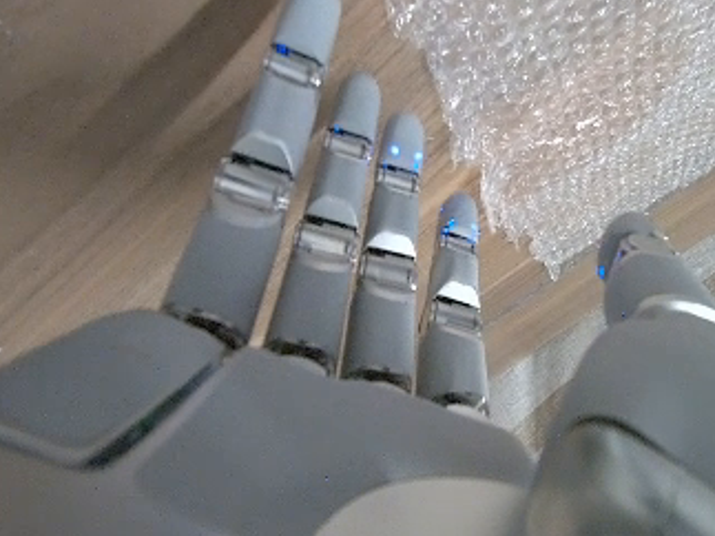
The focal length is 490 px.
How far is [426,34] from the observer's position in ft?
0.616

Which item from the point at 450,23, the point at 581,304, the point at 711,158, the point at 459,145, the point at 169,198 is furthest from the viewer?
the point at 581,304

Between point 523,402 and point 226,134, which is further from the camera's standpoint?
point 523,402

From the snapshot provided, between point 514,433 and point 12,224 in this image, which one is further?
point 514,433

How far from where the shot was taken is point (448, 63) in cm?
20.2

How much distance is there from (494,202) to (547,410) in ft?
1.728

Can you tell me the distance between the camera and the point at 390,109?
0.215m

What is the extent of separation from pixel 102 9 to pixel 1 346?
6.50 inches

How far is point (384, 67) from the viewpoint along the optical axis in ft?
0.640

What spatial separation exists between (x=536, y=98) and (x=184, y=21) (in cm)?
16.3

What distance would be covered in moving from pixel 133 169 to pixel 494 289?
32.5 cm

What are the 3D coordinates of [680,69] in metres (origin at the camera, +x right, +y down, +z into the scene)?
(0.190, -0.108, 0.259)

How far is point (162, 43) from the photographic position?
0.532 feet

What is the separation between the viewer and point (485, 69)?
0.684 feet

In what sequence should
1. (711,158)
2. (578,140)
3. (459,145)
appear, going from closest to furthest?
(459,145) < (578,140) < (711,158)

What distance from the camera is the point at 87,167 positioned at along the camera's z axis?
189mm

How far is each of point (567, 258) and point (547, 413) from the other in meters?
0.380

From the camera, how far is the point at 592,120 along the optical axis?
0.884 ft

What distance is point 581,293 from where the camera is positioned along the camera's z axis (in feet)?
1.901

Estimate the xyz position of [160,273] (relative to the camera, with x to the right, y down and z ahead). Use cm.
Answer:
(-8.9, 0.2, 25.0)

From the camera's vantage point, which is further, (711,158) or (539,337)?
(539,337)

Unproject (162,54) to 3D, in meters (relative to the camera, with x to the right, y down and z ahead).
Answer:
(-0.058, -0.061, 0.165)

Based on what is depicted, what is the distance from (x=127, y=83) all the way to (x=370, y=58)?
8.1 centimetres
